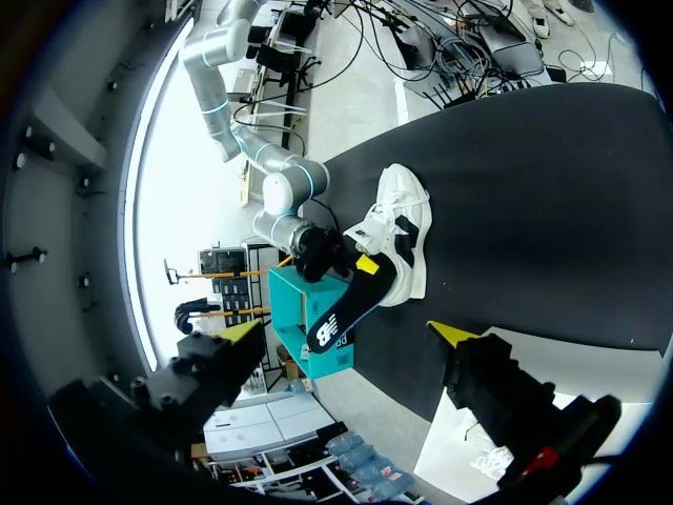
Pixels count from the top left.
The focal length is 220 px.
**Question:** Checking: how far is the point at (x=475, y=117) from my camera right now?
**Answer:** 29.5 centimetres, roughly.

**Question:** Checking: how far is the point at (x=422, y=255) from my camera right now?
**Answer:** 42.4 centimetres, roughly.

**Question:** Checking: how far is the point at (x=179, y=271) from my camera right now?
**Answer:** 258.2 centimetres, roughly.

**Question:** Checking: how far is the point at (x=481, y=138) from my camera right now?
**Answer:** 29.7 centimetres, roughly.

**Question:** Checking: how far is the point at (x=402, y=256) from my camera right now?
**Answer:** 39.6 centimetres, roughly.

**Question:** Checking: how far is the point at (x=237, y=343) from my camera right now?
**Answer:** 7.4 centimetres, roughly.

